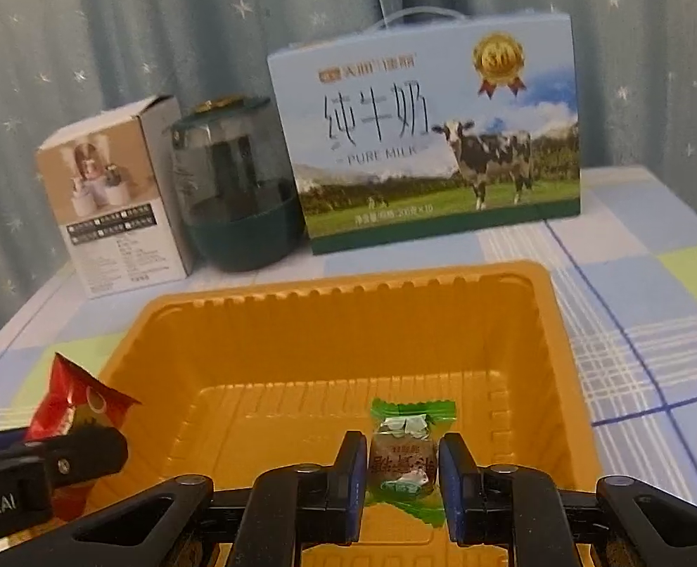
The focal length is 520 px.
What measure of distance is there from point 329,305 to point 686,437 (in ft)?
0.759

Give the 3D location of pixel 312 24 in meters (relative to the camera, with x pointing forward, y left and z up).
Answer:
(0.554, 0.047, 0.298)

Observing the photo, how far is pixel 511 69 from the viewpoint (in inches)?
16.87

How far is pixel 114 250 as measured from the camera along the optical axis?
53.5 cm

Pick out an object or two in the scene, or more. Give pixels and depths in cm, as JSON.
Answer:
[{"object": "small green-wrapped candy", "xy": [404, 456], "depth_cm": 13.2}]

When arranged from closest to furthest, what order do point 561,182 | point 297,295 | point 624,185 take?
point 297,295 → point 561,182 → point 624,185

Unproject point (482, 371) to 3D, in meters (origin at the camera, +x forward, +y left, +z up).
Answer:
(0.324, -0.085, -0.055)

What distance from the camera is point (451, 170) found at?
480 millimetres

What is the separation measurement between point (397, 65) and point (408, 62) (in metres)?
0.011

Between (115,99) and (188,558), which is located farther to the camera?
(115,99)

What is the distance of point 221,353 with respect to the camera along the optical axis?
1.176 ft

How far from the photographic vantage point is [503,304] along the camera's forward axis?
30.4 centimetres

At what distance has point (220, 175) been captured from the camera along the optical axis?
0.482 meters

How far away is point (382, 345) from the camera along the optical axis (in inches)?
13.09

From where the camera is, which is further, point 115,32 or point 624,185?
point 115,32

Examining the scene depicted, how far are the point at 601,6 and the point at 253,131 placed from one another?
459mm

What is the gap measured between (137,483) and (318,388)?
13.5 centimetres

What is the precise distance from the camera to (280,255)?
0.530 metres
